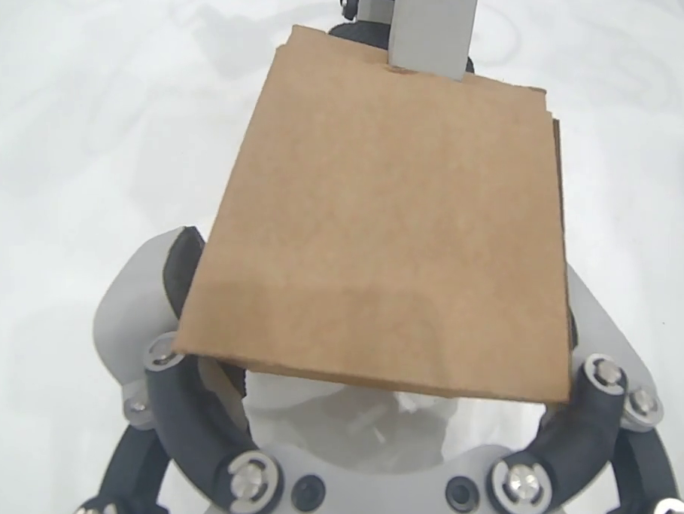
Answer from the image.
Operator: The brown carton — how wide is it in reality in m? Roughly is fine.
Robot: 0.08
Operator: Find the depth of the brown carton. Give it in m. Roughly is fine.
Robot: 0.08
